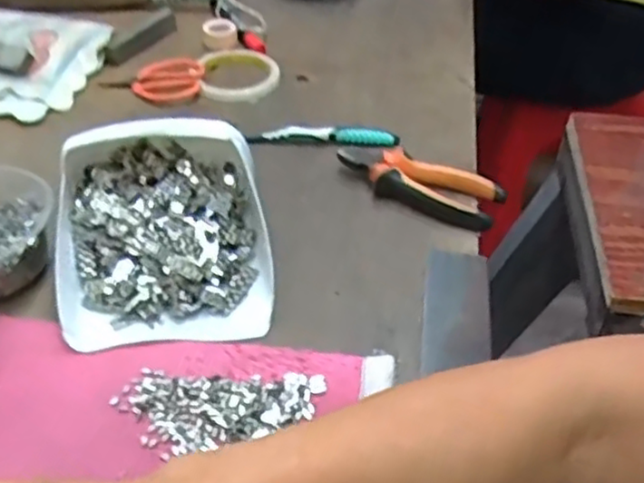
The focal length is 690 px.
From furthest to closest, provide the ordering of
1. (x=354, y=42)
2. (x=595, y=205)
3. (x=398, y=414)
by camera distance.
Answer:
(x=354, y=42) → (x=595, y=205) → (x=398, y=414)

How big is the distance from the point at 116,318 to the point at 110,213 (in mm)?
82

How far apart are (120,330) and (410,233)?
25.0cm

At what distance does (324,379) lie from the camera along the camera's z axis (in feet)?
1.498

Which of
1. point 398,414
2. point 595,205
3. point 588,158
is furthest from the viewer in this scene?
point 588,158

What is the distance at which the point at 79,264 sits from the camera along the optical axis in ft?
1.694

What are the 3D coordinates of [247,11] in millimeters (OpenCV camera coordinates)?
(-94, -287, 891)

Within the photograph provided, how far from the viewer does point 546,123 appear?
4.504 feet

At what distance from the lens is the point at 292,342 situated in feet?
1.639

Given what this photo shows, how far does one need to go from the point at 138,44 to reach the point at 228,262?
399 mm

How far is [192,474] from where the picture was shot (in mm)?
326

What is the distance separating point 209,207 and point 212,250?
0.048 meters

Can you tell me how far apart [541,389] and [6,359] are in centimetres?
34.7

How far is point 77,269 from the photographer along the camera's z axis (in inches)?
20.29

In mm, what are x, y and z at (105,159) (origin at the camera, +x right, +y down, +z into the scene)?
(-171, -64, 554)

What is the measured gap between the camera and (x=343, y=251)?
0.569 m

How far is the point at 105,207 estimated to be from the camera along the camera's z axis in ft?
1.737

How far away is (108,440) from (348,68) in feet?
1.692

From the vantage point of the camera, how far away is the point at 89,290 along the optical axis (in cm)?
51.1

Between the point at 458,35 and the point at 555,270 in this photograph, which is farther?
the point at 555,270

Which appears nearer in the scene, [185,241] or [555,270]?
[185,241]

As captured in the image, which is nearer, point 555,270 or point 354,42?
point 354,42

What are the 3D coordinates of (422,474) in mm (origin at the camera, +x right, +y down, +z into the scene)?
(48, 112, 326)
